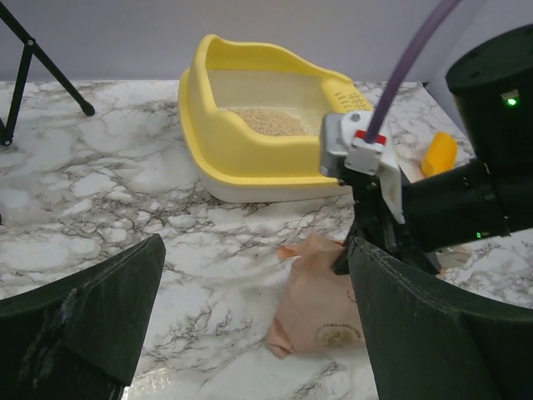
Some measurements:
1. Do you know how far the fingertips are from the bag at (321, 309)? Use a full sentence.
Measured from the fingertips, the bag at (321, 309) is 24.3 cm away.
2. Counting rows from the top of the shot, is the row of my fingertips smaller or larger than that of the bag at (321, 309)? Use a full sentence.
The row number is smaller for the fingertips.
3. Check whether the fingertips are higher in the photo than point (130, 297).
Yes.
